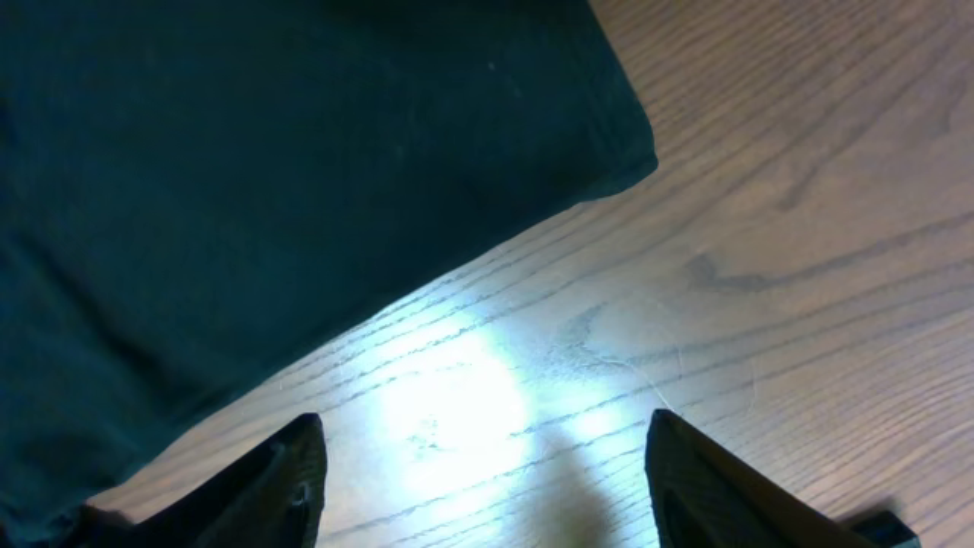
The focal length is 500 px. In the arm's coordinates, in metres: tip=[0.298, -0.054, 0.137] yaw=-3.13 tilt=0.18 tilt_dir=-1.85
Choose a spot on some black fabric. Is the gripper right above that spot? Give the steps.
Black fabric: at (276, 152)
Spot straight below the gripper: (467, 265)
Gap right in the picture ≈ -0.085 m
Gap up in the picture ≈ 0.053 m
Picture right, in the arm's axes = (cos(yaw), sin(yaw)) = (cos(-3.13), sin(-3.13)) = (-1.000, -0.012)
Picture up, in the arm's axes = (-sin(yaw), cos(yaw)) = (0.012, -1.000)
Move = gap right × picture right + gap up × picture up = -0.085 × (-1.000, -0.012) + 0.053 × (0.012, -1.000) = (0.086, -0.052) m
Target = tip + move = (0.298, -0.054) + (0.086, -0.052) = (0.384, -0.106) m
Length of the move = √(0.086² + (-0.052)²) = 0.100 m
Lined up (within 0.02 m)? 0.100 ≥ 0.02, so no
